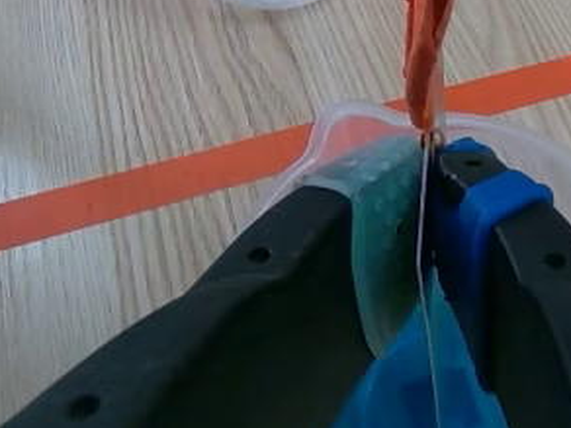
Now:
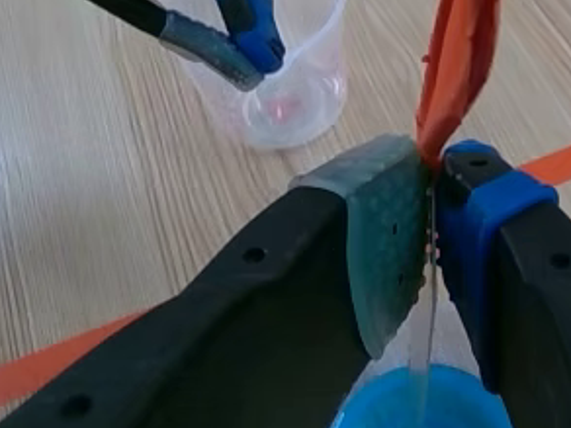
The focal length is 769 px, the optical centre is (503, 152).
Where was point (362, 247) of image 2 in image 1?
on the gripper
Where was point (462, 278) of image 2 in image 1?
on the gripper
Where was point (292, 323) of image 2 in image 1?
on the gripper
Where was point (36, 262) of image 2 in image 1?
out of view
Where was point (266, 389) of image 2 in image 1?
on the gripper
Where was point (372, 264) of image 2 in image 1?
on the gripper
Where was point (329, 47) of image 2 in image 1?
out of view
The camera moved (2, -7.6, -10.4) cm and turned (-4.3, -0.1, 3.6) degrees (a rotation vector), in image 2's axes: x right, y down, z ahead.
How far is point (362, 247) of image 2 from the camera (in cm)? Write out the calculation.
Match in image 1: it moves with the camera, so can't triangulate
Depth ≈ 10.4 cm
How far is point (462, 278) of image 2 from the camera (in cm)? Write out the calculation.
Match in image 1: it moves with the camera, so can't triangulate
Depth ≈ 11.0 cm
